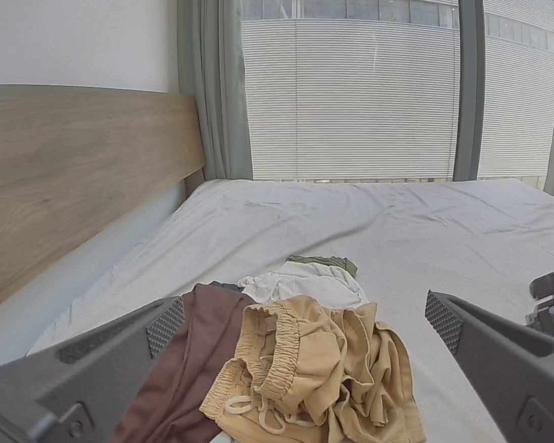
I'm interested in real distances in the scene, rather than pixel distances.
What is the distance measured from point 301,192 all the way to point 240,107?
54.6cm

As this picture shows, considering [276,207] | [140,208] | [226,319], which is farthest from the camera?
[276,207]

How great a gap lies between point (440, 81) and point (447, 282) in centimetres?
133.9

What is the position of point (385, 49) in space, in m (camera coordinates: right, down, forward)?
(0.629, -0.982, 1.217)

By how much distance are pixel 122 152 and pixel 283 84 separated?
3.206 feet

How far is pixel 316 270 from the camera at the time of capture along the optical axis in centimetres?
62.4

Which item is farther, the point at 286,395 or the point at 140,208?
the point at 140,208

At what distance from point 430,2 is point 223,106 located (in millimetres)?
1417

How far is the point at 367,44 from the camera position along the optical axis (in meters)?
1.22

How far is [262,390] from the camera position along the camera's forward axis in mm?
285

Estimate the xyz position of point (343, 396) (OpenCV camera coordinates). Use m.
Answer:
(0.079, 0.227, 0.304)

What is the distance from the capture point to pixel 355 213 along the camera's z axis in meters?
0.99

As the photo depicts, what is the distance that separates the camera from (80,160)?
0.58 meters

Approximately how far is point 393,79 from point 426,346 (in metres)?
1.42

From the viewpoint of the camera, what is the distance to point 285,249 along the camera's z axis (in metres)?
0.77

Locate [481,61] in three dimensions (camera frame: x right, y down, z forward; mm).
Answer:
(1183, -874, 1043)

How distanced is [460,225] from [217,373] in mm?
900

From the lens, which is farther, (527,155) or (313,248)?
(527,155)

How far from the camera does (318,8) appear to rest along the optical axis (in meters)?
1.16

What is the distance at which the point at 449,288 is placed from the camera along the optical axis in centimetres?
55.2

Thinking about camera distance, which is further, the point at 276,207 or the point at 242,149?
the point at 242,149

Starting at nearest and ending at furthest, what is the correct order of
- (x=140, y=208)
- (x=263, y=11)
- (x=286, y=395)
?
(x=286, y=395), (x=140, y=208), (x=263, y=11)

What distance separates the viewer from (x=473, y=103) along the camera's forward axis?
46.24 inches
